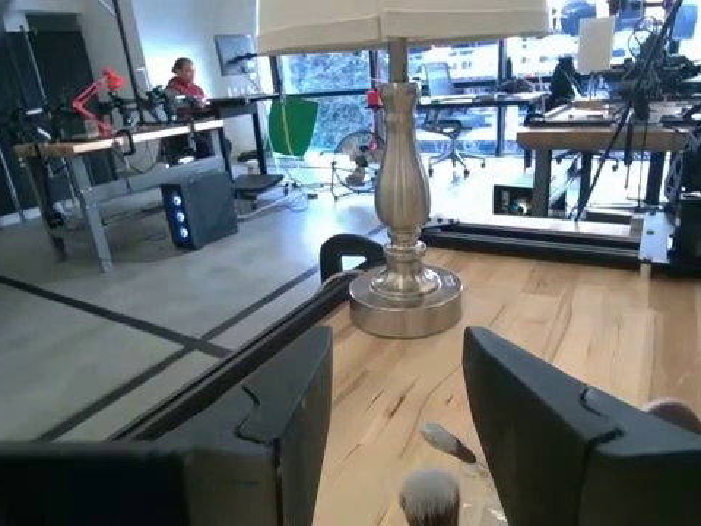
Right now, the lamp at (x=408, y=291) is 0.388 meters from the gripper tips.
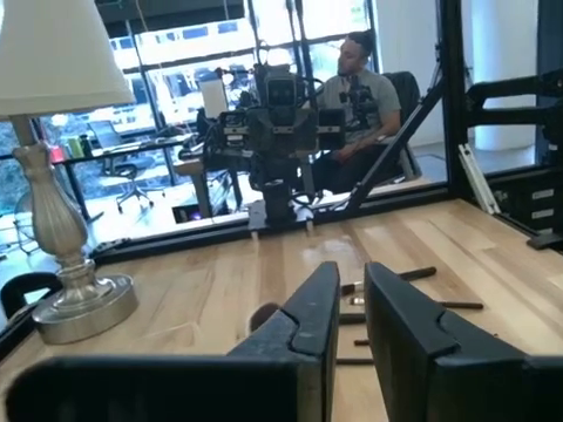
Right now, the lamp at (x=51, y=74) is 0.417 meters from the gripper tips.
